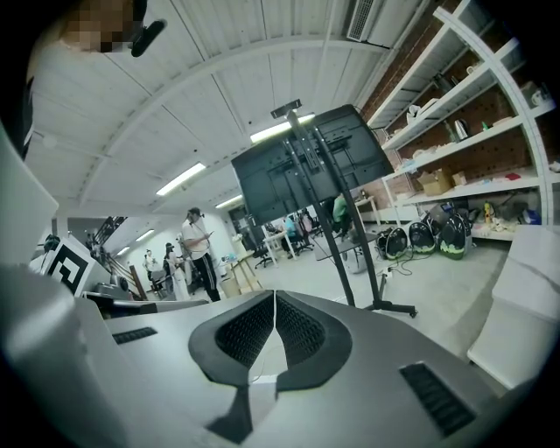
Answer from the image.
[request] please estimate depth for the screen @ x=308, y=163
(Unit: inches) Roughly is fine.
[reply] about 35 inches
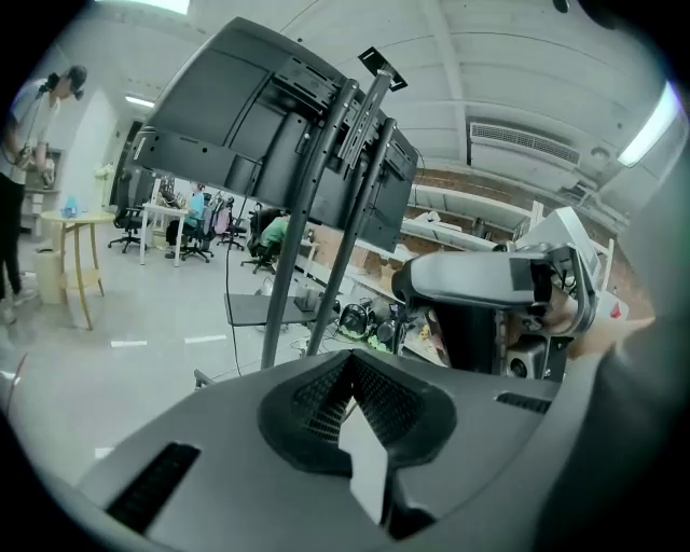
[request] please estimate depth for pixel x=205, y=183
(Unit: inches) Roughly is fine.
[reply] about 13 inches
